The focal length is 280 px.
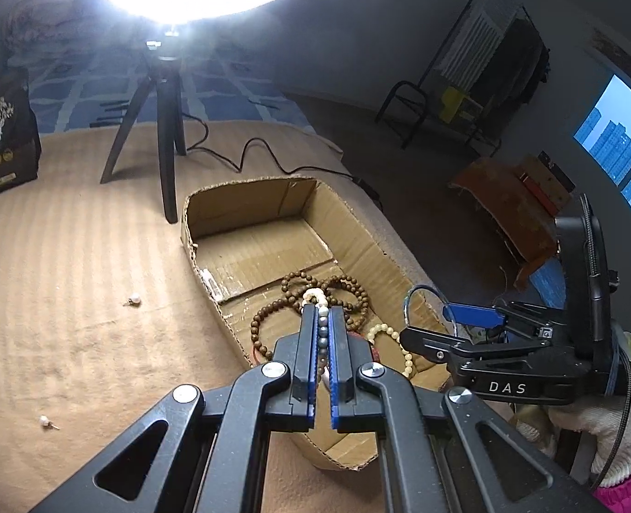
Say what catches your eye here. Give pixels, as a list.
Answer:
- cream pearl necklace (323, 326)
- open cardboard box (191, 236)
- ring-light tripod (166, 135)

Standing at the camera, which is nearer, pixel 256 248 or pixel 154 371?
pixel 154 371

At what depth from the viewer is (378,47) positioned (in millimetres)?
1396

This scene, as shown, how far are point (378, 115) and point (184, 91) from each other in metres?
1.53

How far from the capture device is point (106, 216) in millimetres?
246

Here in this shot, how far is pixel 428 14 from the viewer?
1.22 m

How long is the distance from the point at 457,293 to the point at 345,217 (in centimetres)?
79.9

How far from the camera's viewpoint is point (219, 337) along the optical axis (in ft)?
0.74

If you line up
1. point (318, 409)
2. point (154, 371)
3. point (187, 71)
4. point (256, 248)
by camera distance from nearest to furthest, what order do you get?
point (154, 371) < point (318, 409) < point (256, 248) < point (187, 71)

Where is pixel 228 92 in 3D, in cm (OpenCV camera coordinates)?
(-20.4, -37.5, 55.5)

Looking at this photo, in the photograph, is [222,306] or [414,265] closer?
[222,306]

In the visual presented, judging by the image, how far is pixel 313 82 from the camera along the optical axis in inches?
59.50

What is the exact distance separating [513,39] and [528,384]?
227.5 cm

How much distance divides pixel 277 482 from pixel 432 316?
20.3 centimetres

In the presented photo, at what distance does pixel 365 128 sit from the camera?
1.56 m

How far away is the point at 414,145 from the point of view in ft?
5.67

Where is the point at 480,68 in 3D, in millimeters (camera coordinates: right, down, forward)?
(1145, -1292, 1395)

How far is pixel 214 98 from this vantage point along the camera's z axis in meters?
0.51
